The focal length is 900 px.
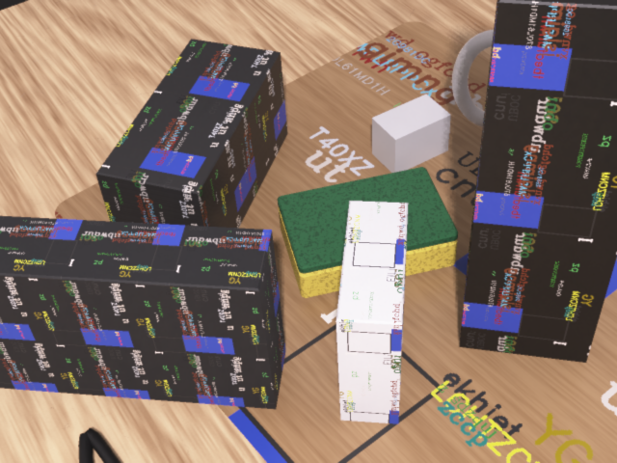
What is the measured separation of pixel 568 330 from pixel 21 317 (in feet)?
0.893

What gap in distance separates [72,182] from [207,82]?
0.121 metres

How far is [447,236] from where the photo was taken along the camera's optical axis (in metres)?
0.509

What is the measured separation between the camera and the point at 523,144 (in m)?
0.381

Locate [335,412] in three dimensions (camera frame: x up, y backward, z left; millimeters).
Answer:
(-93, -465, -14)

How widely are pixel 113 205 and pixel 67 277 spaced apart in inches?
4.42

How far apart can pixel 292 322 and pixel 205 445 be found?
0.087m

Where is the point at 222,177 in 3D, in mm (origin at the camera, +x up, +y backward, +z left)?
(31, -515, 49)

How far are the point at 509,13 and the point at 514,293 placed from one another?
16.0 centimetres

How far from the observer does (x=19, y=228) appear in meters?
0.433

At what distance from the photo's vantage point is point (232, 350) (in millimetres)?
434

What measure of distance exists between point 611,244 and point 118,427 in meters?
0.260

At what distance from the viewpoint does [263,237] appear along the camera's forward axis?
42.0 cm

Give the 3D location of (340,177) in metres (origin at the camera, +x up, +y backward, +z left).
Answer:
(0.035, -0.587, -0.021)

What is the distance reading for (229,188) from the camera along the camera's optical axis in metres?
0.531

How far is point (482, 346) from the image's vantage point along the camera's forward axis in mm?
485

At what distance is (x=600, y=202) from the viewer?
0.395m

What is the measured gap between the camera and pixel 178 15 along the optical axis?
730 millimetres
